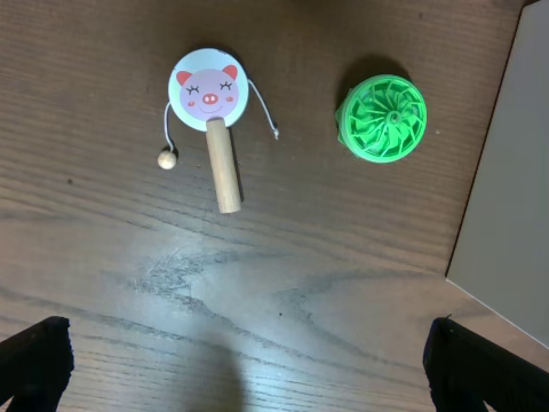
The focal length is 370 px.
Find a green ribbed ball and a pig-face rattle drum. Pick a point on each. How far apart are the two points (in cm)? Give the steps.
Green ribbed ball: pixel (383, 117), depth ~ 21.7 cm
Pig-face rattle drum: pixel (209, 98), depth ~ 23.0 cm
Offset across the image ~ 10.4 cm
Depth offset = 23.0 - 21.7 = 1.3 cm
Straight-line distance = sqrt(offset across the image**2 + depth offset**2) = sqrt(10.4**2 + 1.3**2) = 10.5 cm
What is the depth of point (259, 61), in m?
0.237
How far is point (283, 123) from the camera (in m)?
0.244
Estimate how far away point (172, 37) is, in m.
0.233
